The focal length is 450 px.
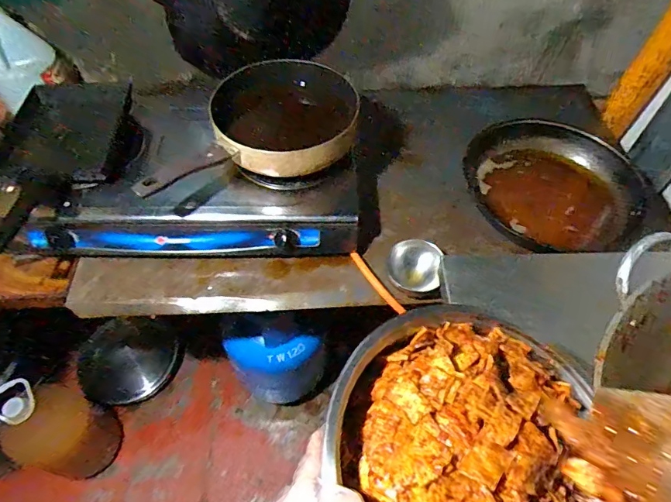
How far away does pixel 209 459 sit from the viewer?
1313mm

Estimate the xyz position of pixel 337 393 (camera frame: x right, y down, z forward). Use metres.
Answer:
(0.002, 0.138, 0.435)

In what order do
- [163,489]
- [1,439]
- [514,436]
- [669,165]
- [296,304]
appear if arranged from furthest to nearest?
[163,489] > [1,439] > [669,165] > [296,304] > [514,436]

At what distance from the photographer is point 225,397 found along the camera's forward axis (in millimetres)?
1402

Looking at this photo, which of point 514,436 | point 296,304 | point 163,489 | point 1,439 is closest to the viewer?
point 514,436

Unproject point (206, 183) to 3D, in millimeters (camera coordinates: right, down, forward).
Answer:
(-234, -122, 807)

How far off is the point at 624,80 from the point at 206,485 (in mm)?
1547

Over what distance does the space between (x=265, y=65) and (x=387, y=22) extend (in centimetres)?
39.4

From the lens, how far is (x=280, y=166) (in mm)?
849

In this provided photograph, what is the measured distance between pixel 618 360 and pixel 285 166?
24.35 inches

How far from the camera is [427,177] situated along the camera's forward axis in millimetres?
974

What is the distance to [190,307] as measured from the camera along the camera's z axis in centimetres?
80.7

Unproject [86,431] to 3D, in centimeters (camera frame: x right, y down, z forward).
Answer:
(-71.9, 51.9, 129.4)

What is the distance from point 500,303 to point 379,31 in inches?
29.49

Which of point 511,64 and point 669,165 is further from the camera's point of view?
point 511,64

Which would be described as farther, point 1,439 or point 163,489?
point 163,489

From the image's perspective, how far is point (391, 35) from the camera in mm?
1108

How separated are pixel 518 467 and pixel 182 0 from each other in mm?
1054

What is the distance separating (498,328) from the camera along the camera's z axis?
53.1cm

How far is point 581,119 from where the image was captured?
4.090ft

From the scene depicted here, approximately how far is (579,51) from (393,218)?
709 mm

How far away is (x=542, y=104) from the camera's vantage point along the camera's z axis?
1.245m
